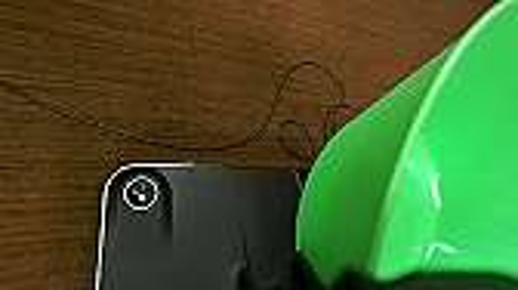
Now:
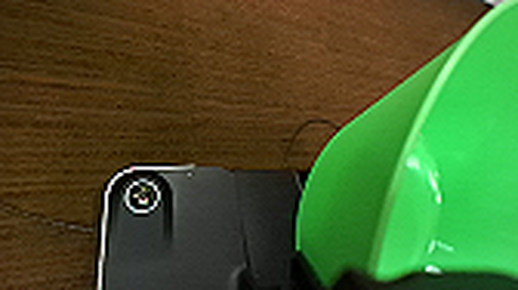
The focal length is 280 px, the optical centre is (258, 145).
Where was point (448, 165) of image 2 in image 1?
moved
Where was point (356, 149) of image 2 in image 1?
on the gripper
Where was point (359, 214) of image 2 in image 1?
on the gripper
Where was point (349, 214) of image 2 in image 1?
on the gripper
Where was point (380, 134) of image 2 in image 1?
on the gripper
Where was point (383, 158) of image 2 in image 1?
on the gripper
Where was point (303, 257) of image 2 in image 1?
on the gripper
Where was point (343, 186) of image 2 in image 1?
on the gripper
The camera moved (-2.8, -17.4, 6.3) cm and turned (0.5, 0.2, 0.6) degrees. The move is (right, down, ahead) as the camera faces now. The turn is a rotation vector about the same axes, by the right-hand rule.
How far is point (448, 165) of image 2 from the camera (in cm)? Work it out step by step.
Match in image 1: it moved, so can't triangulate
Depth ≈ 17.4 cm
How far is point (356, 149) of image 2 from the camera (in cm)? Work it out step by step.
Match in image 1: it moves with the camera, so can't triangulate
Depth ≈ 12.5 cm
